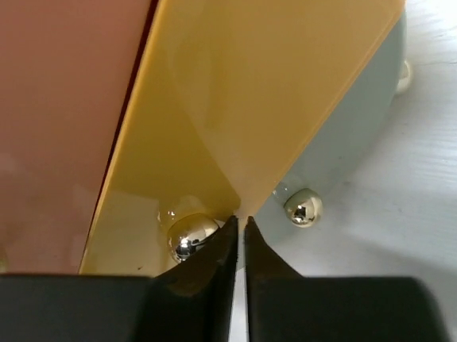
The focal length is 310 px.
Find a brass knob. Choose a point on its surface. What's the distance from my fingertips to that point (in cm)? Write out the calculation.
Where the fingertips would meet: pixel (241, 222), depth ≈ 14.9 cm
Brass knob: pixel (189, 234), depth ≈ 12.5 cm
Ahead = object depth - fingertip depth = 12.5 - 14.9 = -2.4 cm
Right of the fingertips ≈ -2.0 cm
Down from the fingertips ≈ 0.2 cm
Distance = sqrt(ahead^2 + right^2 + down^2) = sqrt((-2.4)^2 + (-2.0)^2 + 0.2^2) = 3.1 cm
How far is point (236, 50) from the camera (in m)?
0.092
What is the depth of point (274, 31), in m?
0.091
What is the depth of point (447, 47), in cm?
17.7
